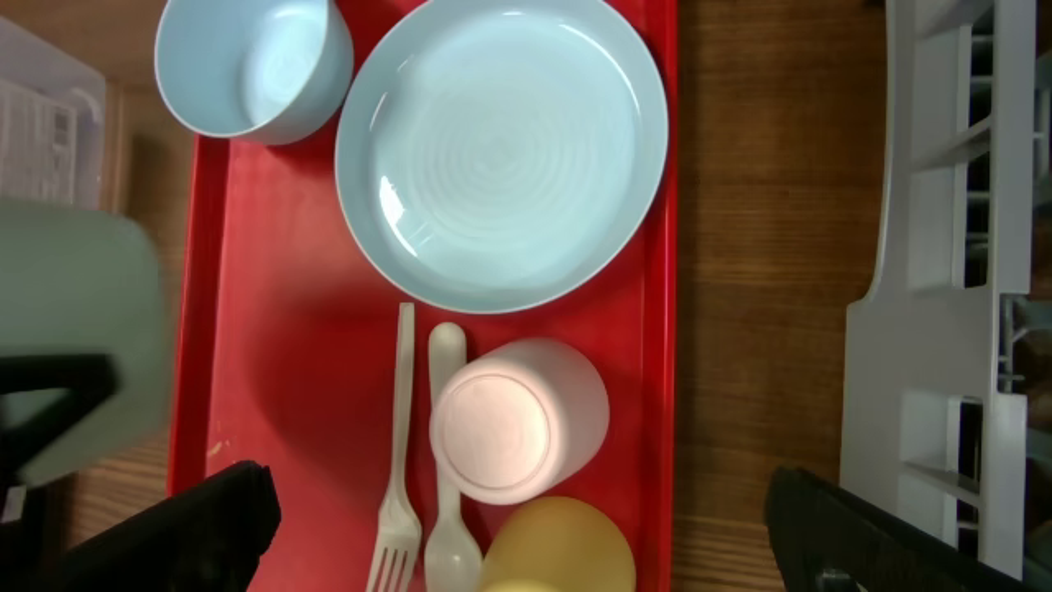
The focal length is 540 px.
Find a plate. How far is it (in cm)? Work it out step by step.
Location: (502, 140)
Edge pixels: (336, 157), (664, 157)
Apparent span = 664 - 336 = 328 px
Actual span: about 18.4 cm
Depth = focal length * actual span / apparent span = 540 * 18.4 / 328 = 30.3 cm
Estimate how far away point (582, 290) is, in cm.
28.7
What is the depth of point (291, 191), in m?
0.34
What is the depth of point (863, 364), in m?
0.23
